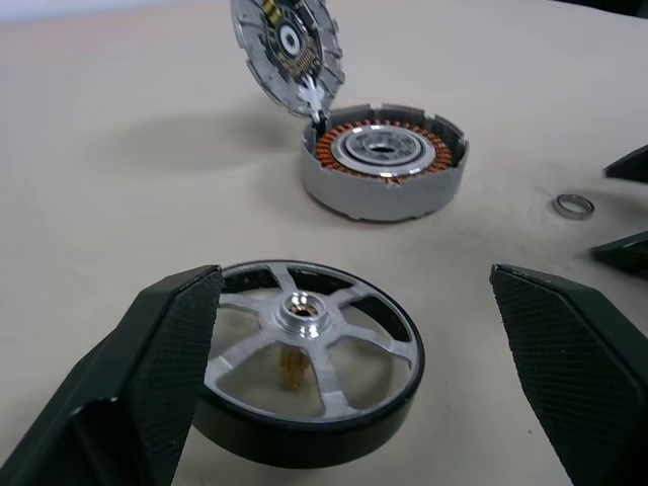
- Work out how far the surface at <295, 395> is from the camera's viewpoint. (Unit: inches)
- 5.6 in
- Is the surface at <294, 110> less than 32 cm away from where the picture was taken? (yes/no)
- Yes
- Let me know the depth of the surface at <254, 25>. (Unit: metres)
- 0.209 m
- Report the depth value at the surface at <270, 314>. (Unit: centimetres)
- 13.3 cm
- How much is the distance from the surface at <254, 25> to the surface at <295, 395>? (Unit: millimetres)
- 184 mm
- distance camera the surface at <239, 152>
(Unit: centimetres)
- 26.7 cm
